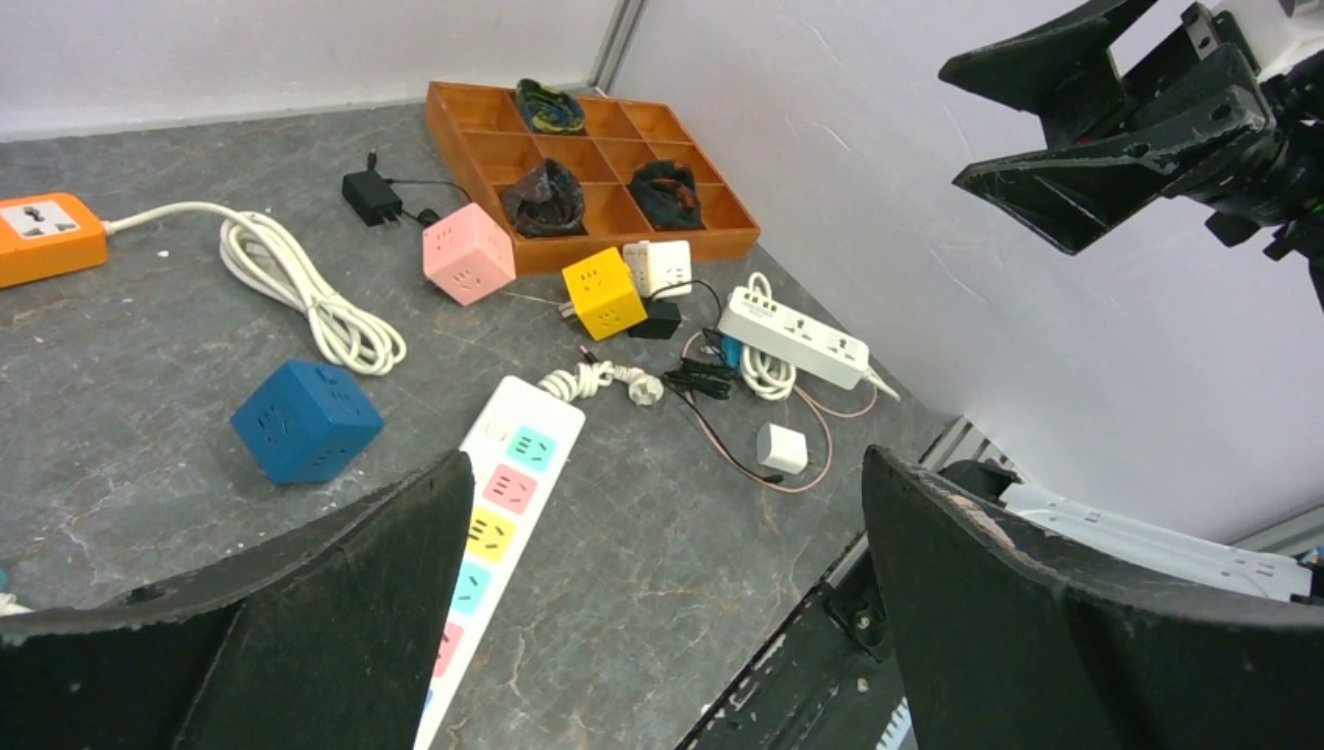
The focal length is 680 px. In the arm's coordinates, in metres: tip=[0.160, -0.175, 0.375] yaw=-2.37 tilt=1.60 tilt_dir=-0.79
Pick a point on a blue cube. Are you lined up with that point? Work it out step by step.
Blue cube: at (305, 422)
Going straight down, the gripper lands: below the picture
Gap right in the picture ≈ -0.127 m
Gap up in the picture ≈ 0.182 m
Picture right, in the arm's axes = (cos(yaw), sin(yaw)) = (cos(-2.37), sin(-2.37)) = (-0.717, -0.697)
Picture up, in the arm's axes = (-sin(yaw), cos(yaw)) = (0.697, -0.717)
Move = gap right · picture right + gap up · picture up = -0.127 · (-0.717, -0.697) + 0.182 · (0.697, -0.717) = (0.218, -0.042) m
New position = tip + move = (0.160, -0.175) + (0.218, -0.042) = (0.378, -0.217) m
Length of the move = √(0.218² + (-0.042)²) = 0.222 m
Lined up (within 0.02 m)? 0.222 ≥ 0.02, so no
